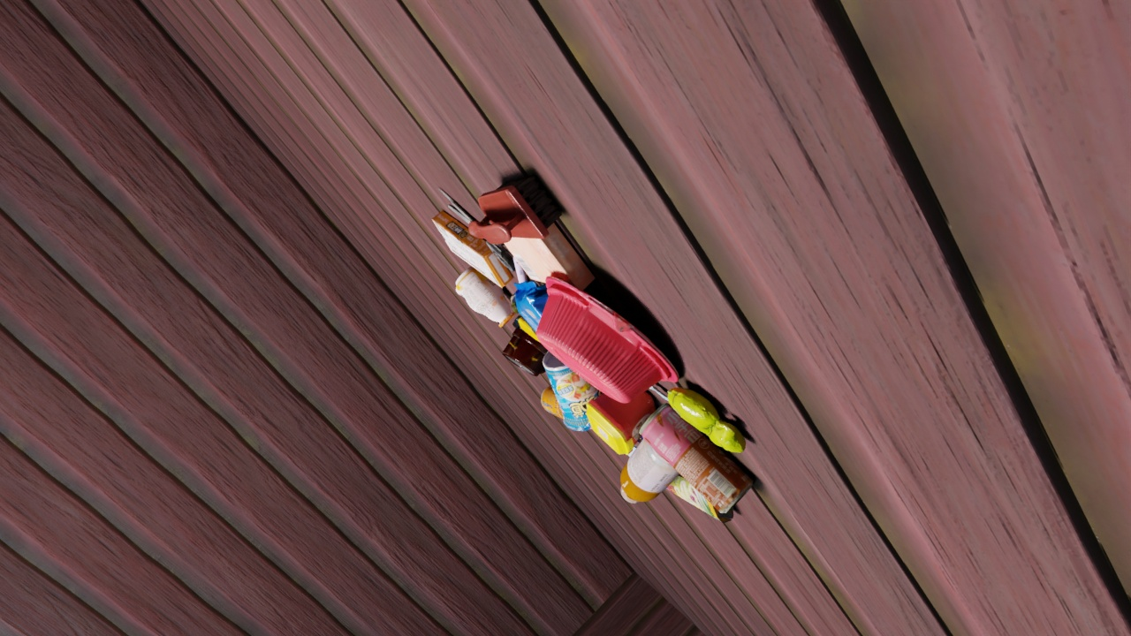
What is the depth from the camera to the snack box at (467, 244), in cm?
125.9
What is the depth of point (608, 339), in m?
0.900
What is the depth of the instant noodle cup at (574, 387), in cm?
119.0
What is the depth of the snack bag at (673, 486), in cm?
122.5
